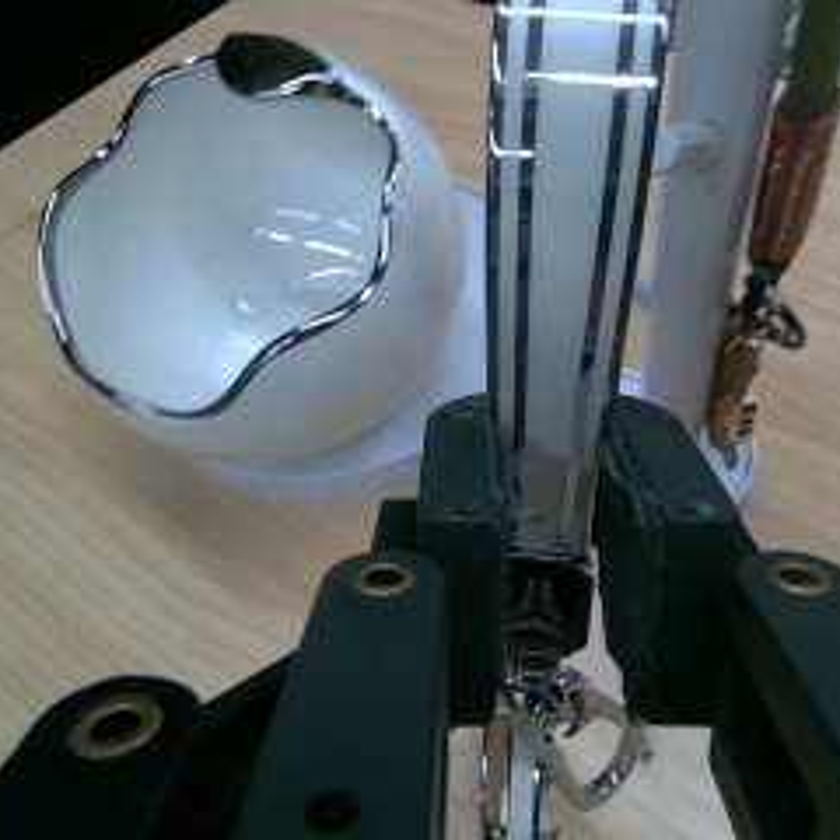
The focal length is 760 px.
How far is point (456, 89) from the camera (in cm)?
41.1
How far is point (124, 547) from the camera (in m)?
0.27
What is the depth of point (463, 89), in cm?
41.0
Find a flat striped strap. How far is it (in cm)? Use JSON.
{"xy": [568, 264], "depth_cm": 8.1}
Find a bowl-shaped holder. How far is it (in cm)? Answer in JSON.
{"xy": [253, 264], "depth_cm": 28.3}
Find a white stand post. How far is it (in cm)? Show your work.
Position in the image: (715, 211)
Endpoints: (660, 209), (747, 219)
Size in pixels = sqrt((747 - 660)^2 + (219 - 209)^2) = 88 px
Real size: about 1.8 cm
Depth = focal length * real size / size in pixels = 760 * 1.8 / 88 = 15.5 cm
